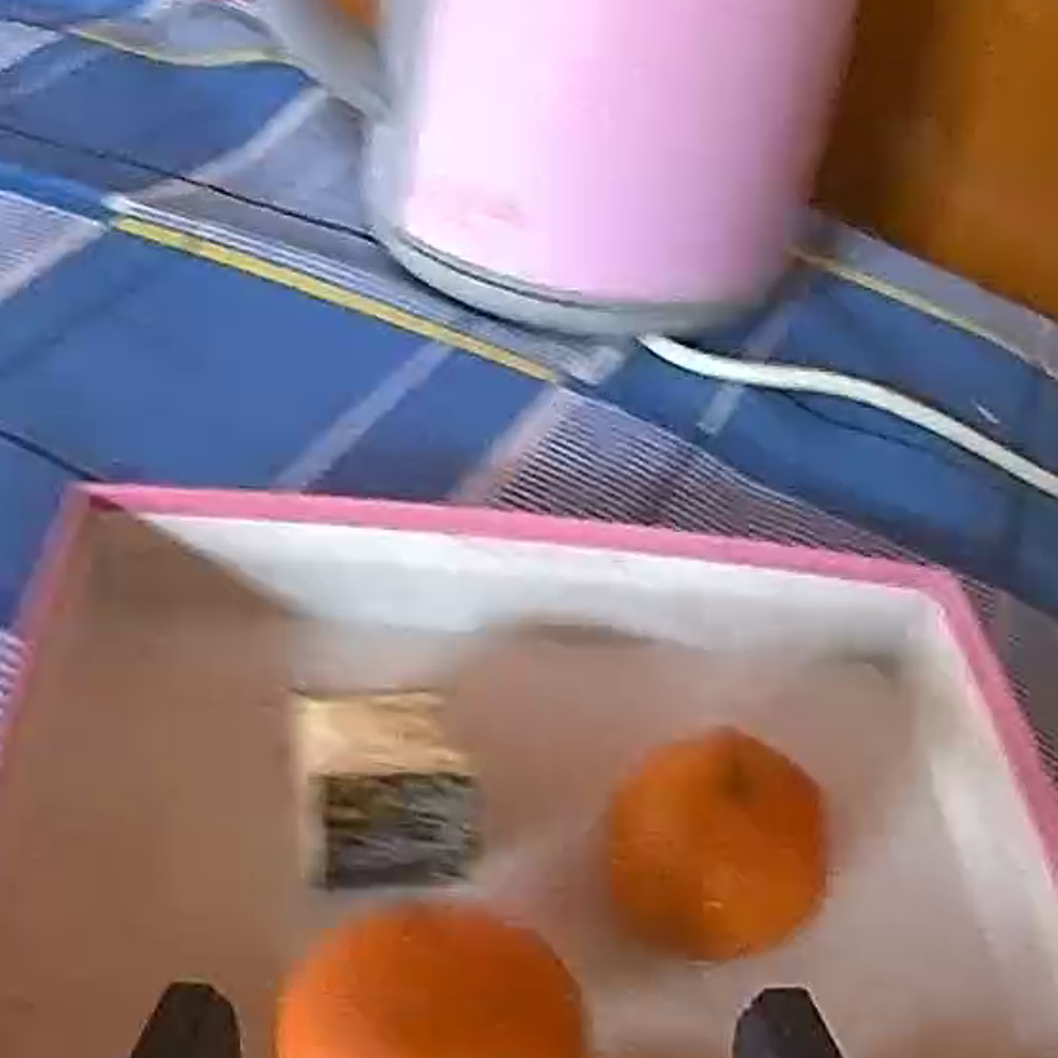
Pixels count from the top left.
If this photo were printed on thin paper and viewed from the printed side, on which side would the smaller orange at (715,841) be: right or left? right
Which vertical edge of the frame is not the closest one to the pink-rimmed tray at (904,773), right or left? left
